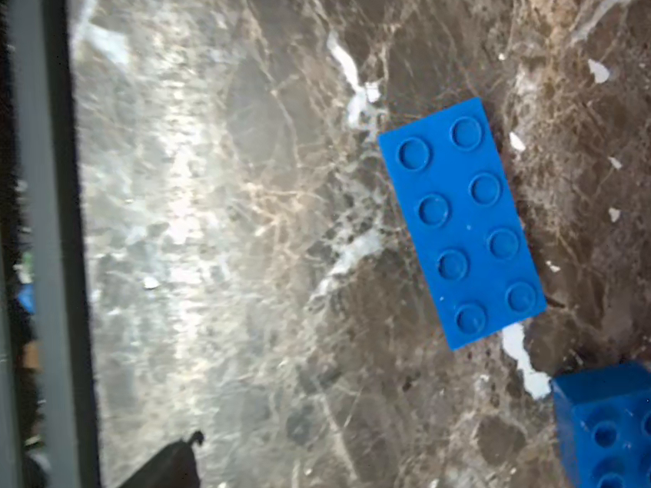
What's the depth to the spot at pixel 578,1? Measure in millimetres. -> about 147 mm
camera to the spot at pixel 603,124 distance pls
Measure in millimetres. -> about 154 mm
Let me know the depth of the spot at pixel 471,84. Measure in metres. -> about 0.156 m
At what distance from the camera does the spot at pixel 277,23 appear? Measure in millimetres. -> about 158 mm
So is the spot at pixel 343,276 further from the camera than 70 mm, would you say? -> yes
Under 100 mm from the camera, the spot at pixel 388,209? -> no
